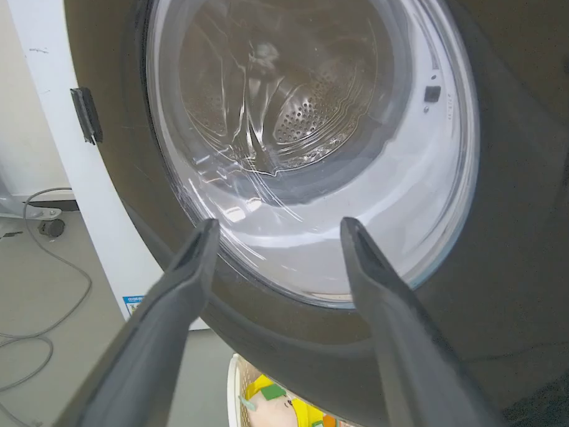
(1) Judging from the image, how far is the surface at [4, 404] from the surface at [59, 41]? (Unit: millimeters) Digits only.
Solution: 628
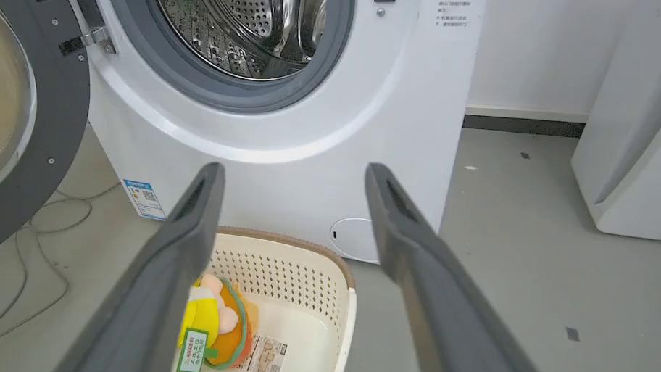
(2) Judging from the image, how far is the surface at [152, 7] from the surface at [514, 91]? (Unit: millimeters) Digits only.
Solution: 830
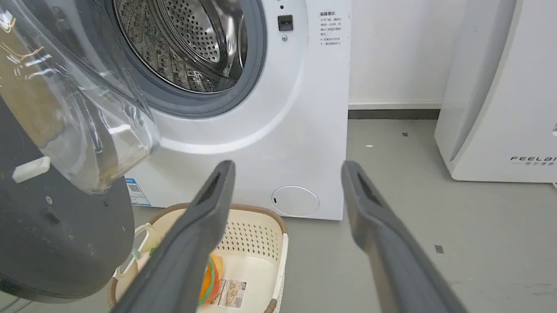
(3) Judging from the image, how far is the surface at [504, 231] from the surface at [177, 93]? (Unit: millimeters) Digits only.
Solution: 814
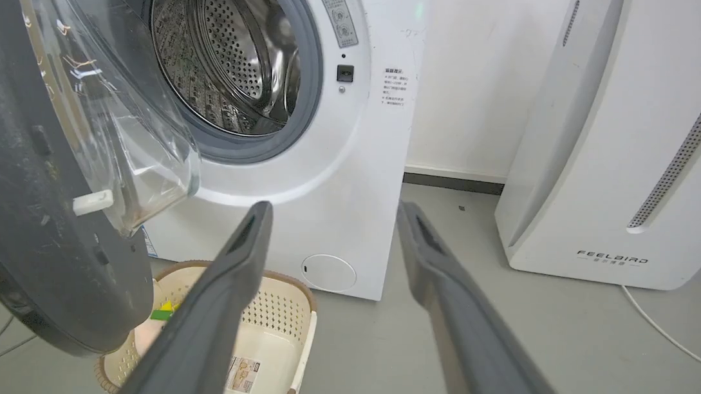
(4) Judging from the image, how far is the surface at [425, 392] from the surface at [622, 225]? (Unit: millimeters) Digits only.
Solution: 510
